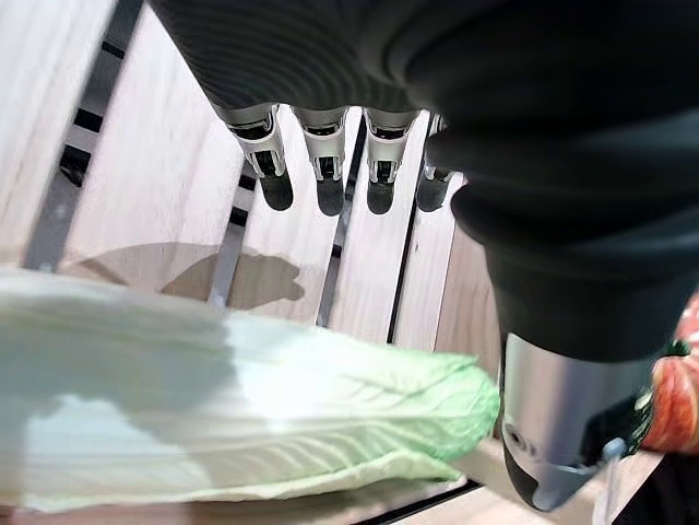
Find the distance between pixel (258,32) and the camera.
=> About 0.062 m.
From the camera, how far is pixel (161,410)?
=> Roughly 0.103 m.
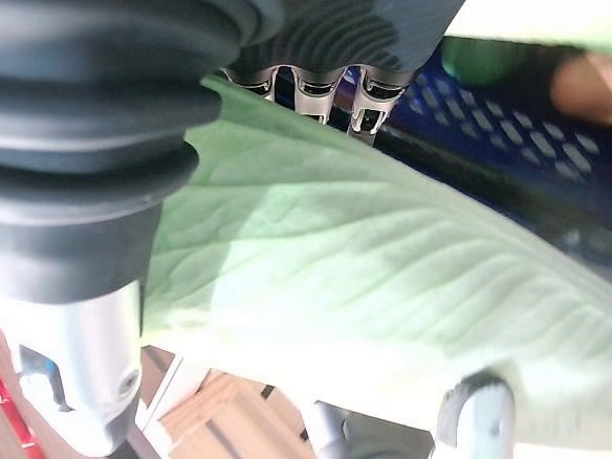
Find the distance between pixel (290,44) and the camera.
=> About 0.087 m.
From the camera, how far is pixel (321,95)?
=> Roughly 0.135 m.
